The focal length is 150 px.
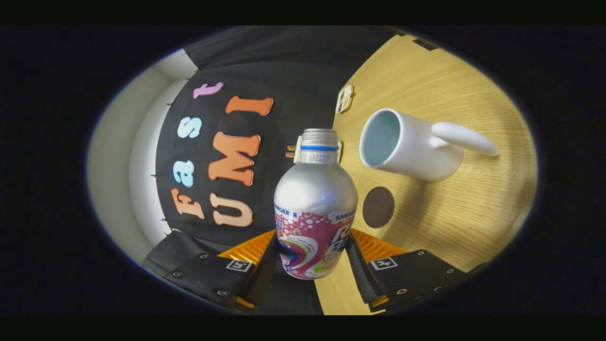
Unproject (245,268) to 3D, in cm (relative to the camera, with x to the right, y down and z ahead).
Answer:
(-3.5, 6.1, 6.9)

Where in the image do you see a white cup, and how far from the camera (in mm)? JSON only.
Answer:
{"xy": [411, 144], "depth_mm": 106}

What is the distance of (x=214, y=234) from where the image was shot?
0.97 metres

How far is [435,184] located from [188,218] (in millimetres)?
1364

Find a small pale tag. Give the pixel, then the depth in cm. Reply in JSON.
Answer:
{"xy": [344, 98], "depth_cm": 46.5}

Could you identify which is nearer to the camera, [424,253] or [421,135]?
[424,253]

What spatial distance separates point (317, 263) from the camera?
112 mm

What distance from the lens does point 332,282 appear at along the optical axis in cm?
35.4

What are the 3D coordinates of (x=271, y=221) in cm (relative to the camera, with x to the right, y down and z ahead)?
(-23.4, 33.5, 96.1)

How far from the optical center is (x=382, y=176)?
10.42 inches

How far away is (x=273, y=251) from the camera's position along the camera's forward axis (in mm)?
114

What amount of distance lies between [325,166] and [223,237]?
4.011 ft

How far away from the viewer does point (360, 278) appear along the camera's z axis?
0.07m

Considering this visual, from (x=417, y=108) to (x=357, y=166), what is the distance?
230mm

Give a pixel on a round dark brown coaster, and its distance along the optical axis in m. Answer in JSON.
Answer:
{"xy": [378, 207], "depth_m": 0.262}

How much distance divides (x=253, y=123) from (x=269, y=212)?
24.22 inches

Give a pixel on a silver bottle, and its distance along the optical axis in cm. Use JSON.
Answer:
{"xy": [316, 199], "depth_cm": 9.4}

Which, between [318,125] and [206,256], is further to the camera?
[318,125]

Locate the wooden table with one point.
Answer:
(454, 85)

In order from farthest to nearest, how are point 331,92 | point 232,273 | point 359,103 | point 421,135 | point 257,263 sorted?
point 331,92 → point 359,103 → point 421,135 → point 257,263 → point 232,273

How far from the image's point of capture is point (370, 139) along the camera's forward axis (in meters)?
0.17

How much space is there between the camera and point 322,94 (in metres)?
0.72
